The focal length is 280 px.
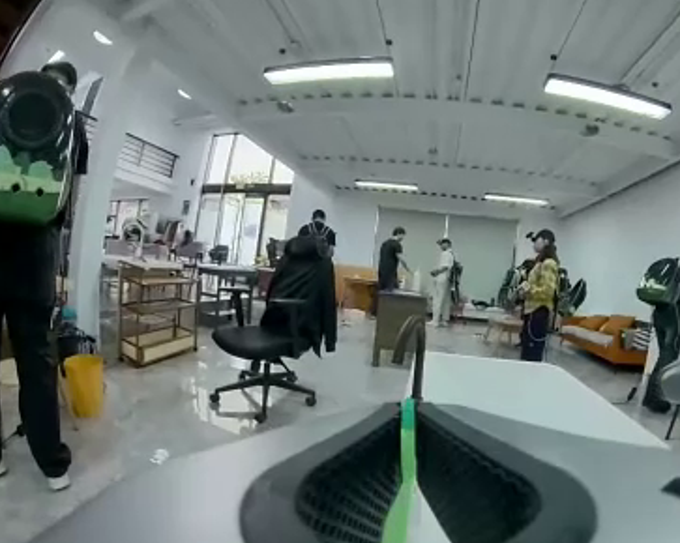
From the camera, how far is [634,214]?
2722mm

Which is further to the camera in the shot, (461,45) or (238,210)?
(238,210)

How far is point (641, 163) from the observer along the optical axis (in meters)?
2.320

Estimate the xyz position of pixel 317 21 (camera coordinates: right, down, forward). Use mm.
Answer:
(-290, -2035, 1913)

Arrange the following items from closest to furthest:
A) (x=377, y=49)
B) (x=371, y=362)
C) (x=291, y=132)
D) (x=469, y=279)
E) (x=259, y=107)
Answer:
(x=377, y=49)
(x=371, y=362)
(x=259, y=107)
(x=291, y=132)
(x=469, y=279)

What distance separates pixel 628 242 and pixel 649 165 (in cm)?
123.4

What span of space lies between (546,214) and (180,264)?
19.512ft

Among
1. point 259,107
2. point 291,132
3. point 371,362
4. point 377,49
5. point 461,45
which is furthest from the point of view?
point 291,132

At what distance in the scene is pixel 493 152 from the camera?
11.371 feet

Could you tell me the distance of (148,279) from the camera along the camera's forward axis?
225.0 centimetres

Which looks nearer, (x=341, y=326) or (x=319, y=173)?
(x=341, y=326)

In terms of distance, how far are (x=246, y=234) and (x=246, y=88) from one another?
10.492ft

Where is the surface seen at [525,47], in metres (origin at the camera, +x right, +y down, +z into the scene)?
(1.375, -1.836, 1.576)

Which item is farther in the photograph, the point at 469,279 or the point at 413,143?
the point at 469,279

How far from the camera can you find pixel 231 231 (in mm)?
5939

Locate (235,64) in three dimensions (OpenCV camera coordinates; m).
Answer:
(-1.206, -2.152, 2.631)

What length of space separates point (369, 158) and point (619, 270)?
14.945 feet

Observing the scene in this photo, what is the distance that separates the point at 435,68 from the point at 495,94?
0.702 m

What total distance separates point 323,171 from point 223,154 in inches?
90.97

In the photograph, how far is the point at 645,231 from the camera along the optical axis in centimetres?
247.3

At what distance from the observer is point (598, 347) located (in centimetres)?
255.8

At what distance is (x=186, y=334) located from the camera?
8.675ft

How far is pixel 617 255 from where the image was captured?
3.099 metres
